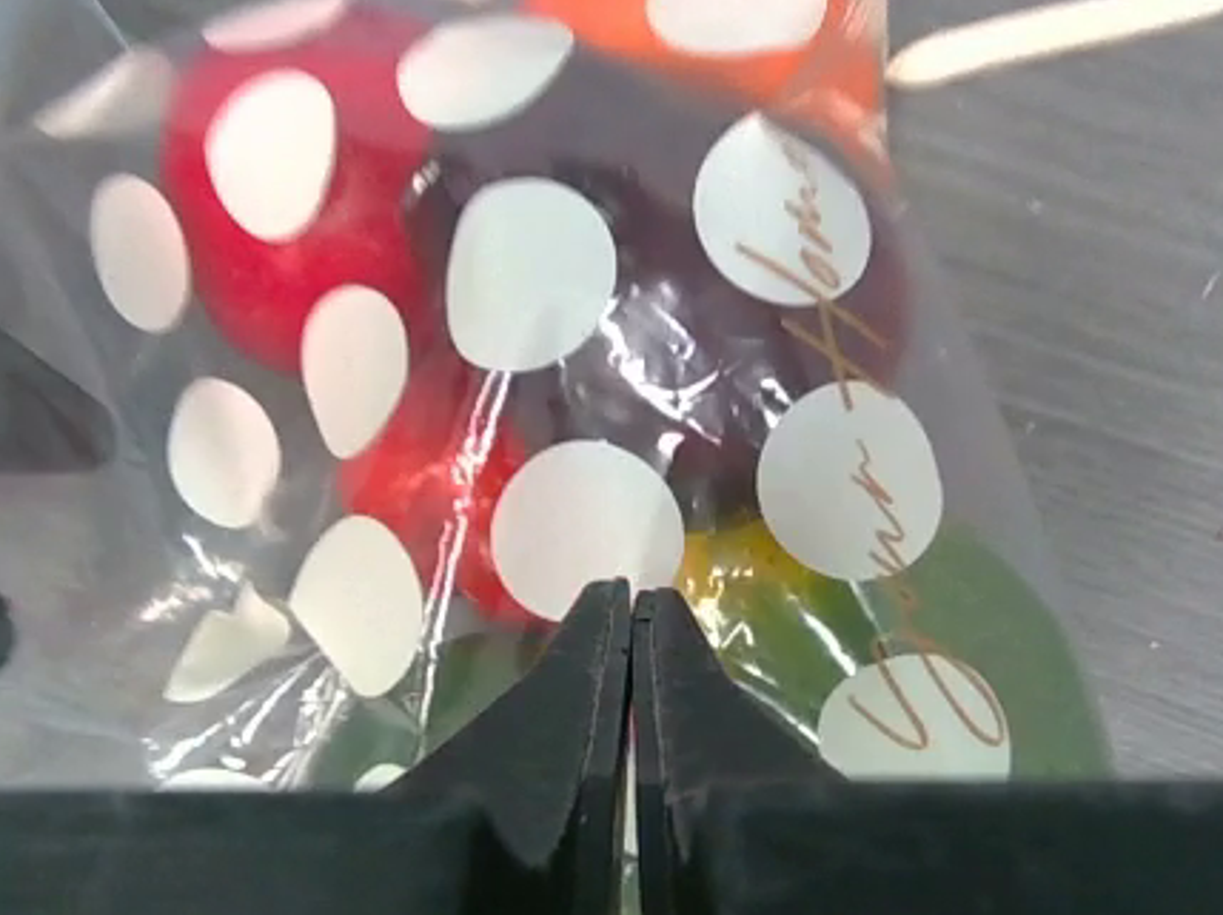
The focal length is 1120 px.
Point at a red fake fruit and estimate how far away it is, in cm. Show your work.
Pixel: (292, 146)
Endpoints: (292, 18), (292, 371)
Apparent span = 371 - 18 = 353 px
Real span ≈ 6.4 cm
Depth = focal length * real span / apparent span = 1120 * 6.4 / 353 = 20.3 cm
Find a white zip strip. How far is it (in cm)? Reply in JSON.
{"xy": [1133, 12], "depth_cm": 26.4}
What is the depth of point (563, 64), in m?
0.18
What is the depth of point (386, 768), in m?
0.18
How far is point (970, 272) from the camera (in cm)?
26.5
